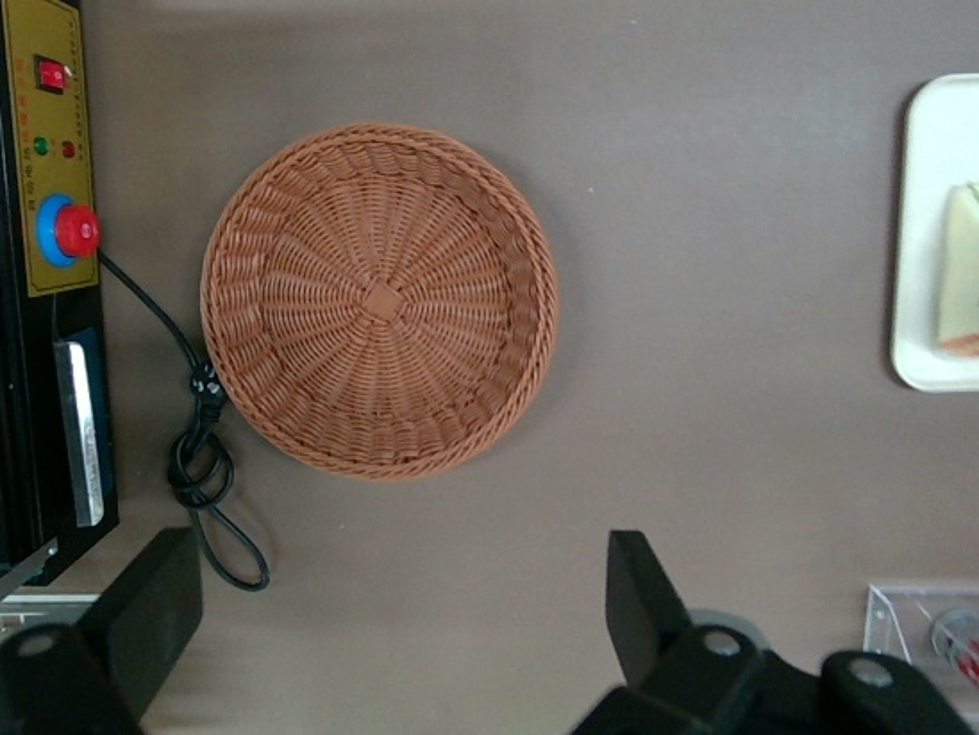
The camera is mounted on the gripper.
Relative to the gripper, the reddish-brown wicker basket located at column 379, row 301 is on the left.
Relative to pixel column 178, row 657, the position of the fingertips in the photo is higher.
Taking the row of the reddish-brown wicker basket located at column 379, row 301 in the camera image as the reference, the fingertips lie below it.
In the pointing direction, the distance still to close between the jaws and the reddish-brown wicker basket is 44.4cm.
